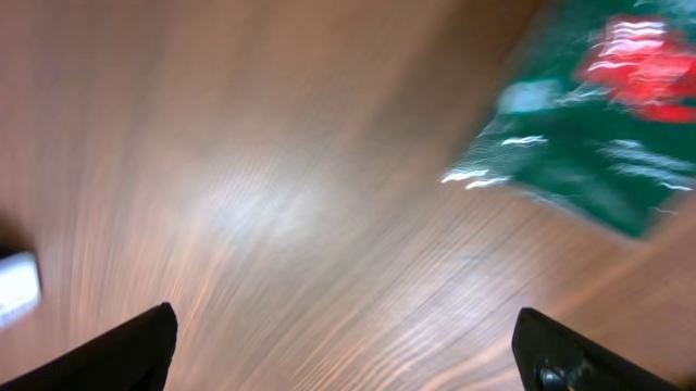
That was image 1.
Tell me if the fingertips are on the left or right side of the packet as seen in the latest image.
left

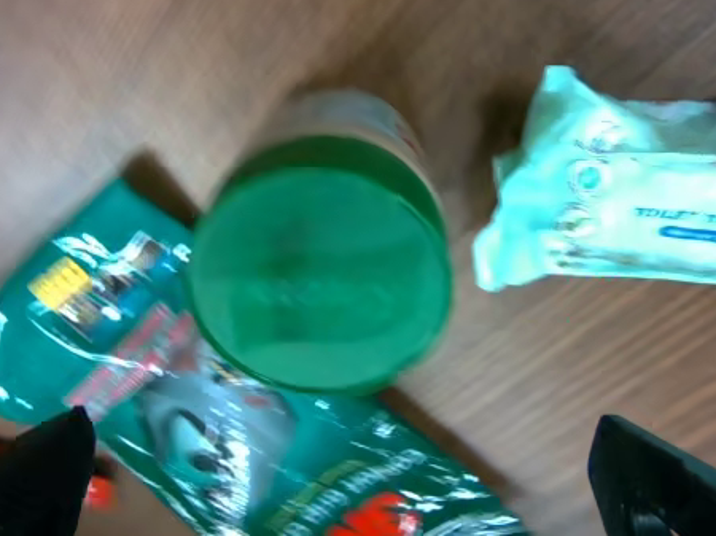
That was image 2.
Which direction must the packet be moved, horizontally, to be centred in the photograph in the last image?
left

